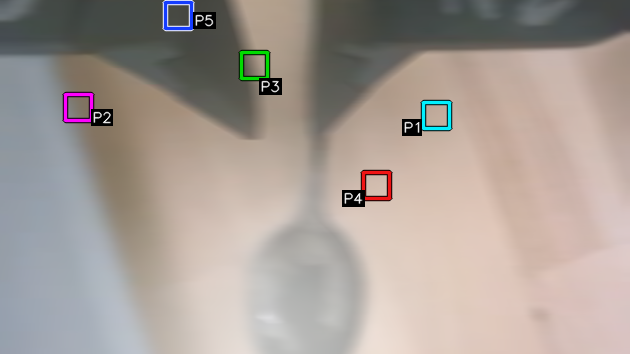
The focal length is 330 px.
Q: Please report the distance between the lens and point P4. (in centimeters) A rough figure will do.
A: Around 12 cm.
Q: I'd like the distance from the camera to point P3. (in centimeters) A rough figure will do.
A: That's 11 cm.
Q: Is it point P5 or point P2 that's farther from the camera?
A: Point P2 is further away.
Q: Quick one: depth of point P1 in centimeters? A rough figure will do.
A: Somewhere near 12 cm.
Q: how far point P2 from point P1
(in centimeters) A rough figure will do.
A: roughly 12 cm
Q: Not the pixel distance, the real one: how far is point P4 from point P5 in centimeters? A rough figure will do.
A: 8 cm
